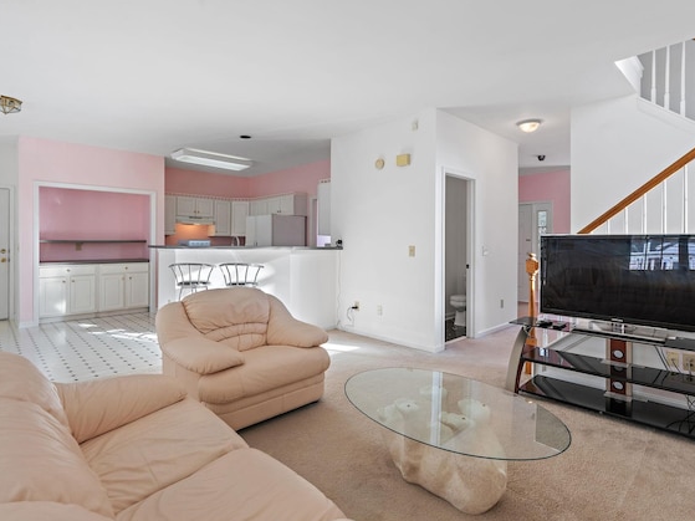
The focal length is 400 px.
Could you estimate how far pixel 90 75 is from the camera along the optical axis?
136 inches

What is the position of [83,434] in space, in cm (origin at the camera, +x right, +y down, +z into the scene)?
(-103, 68, 158)

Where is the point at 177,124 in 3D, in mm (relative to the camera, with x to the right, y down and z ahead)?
(-2091, -1665, 4948)

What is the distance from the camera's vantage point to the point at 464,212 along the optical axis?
21.0ft

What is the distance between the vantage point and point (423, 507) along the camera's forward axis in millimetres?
1792

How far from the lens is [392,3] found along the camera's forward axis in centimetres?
240

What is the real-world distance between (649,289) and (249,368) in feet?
8.73

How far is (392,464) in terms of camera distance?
2.14 meters

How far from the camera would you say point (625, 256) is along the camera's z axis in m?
2.79

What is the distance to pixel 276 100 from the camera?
4.08 metres

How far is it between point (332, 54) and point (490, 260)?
132 inches

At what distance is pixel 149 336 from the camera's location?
5.11 metres

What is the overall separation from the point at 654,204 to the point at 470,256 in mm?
1888

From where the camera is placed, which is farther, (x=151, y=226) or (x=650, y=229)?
(x=151, y=226)

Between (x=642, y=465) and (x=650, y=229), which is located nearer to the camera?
(x=642, y=465)

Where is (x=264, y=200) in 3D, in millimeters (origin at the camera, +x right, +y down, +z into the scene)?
(-1669, -1199, 8087)

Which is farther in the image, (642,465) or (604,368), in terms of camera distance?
(604,368)

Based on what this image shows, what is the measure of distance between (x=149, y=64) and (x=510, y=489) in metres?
3.79

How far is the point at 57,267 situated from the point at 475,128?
6142 millimetres

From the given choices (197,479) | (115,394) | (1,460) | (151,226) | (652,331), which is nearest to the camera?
(1,460)

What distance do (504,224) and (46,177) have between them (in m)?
6.36

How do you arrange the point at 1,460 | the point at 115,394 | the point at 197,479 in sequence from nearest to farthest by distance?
the point at 1,460, the point at 197,479, the point at 115,394

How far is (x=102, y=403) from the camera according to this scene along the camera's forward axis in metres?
1.65
